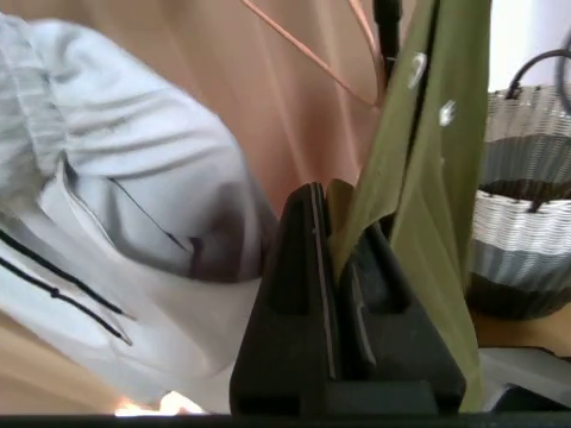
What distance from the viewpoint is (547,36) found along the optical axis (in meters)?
1.026

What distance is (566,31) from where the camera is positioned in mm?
1010

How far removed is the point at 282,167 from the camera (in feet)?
2.628

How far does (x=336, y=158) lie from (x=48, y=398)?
73.9 cm

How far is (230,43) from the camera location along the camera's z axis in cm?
58.6

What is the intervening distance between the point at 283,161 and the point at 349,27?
27.8cm

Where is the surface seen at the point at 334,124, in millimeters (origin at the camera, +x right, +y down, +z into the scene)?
(104, -190, 814)

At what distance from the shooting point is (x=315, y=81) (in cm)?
72.9

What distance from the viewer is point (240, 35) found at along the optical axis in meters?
0.589

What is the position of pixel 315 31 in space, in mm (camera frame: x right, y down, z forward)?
(53, -318, 669)

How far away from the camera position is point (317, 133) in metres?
0.806

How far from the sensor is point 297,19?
63.7 centimetres

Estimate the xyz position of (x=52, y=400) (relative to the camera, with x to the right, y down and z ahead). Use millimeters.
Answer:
(-425, 341, 710)

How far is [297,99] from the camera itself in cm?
72.4
